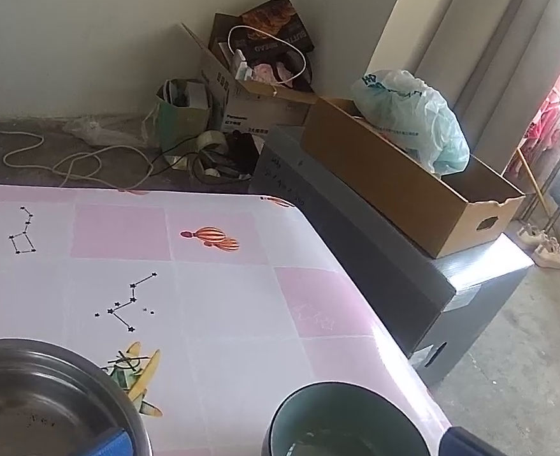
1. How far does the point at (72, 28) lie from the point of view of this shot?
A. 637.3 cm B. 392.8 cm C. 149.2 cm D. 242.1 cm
C.
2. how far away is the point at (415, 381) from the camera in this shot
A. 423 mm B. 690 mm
A.
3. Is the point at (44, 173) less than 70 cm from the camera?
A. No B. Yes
A.
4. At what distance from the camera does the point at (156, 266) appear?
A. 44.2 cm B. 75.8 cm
A.
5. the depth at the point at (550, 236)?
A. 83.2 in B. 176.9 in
A.
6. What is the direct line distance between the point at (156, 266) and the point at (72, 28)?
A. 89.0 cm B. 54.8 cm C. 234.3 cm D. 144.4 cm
D.
